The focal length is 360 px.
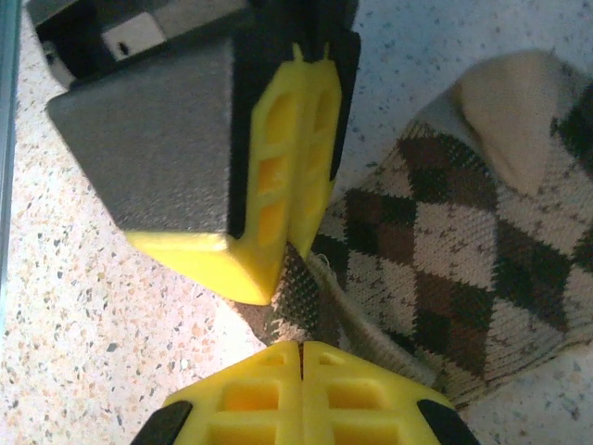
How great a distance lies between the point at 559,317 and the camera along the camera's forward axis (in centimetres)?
10.2

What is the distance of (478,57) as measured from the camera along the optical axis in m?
0.140

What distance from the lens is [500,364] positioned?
0.102 meters

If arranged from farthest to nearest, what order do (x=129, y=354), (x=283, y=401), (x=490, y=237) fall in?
(x=129, y=354)
(x=490, y=237)
(x=283, y=401)

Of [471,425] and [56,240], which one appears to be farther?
[56,240]

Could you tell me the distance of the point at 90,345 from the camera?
15.7 cm

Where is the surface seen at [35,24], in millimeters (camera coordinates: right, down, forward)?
(-60, -46, 82)

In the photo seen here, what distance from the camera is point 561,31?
133mm

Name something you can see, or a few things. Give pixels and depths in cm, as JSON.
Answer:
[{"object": "brown-and-tan argyle sock", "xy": [463, 250], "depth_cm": 10.9}]

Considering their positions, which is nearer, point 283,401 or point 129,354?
point 283,401

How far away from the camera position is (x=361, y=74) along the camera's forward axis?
0.153m

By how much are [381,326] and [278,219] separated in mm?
56

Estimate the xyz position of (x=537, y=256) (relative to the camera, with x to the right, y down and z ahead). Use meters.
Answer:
(0.070, 0.009, 0.105)

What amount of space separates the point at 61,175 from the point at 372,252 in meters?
0.166

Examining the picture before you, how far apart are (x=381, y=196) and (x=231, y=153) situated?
74 millimetres

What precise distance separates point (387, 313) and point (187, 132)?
8.4 cm

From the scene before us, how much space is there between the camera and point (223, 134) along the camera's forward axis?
6.2 centimetres

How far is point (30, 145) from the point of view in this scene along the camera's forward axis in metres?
0.201
